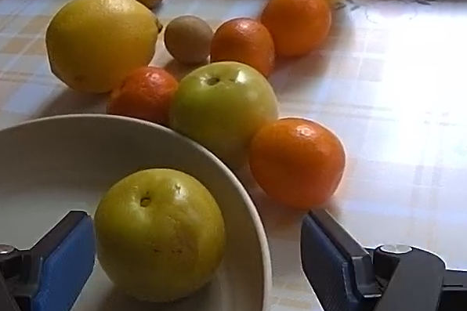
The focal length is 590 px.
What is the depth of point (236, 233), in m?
0.209
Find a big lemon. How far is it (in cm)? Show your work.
Pixel: (100, 37)
Endpoints: (53, 73), (145, 6)
Span in pixels = sqrt((145 - 53)**2 + (73 - 6)**2) = 114 px
Physical span ~ 6.2 cm
Depth = focal length * physical span / span in pixels = 590 * 6.2 / 114 = 32.1 cm
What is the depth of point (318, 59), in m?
0.315
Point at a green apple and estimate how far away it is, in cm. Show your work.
Pixel: (157, 221)
Endpoints: (159, 168), (159, 301)
Span in pixels = 301 - 168 = 133 px
Physical span ~ 4.5 cm
Depth = focal length * physical span / span in pixels = 590 * 4.5 / 133 = 20.0 cm
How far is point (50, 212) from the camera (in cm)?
25.8
